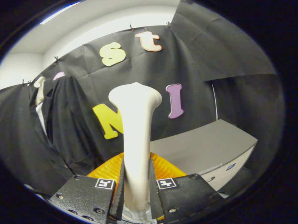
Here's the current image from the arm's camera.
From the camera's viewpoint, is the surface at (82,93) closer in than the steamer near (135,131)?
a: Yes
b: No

b

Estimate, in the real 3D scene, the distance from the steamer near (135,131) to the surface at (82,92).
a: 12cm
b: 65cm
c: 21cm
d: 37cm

d

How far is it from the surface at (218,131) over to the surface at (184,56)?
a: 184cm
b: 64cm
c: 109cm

b

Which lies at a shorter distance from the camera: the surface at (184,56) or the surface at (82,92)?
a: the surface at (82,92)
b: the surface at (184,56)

a

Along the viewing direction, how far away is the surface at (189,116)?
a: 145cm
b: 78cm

b

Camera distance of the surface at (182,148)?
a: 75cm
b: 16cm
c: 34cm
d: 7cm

c

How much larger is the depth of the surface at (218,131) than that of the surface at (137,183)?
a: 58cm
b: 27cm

b

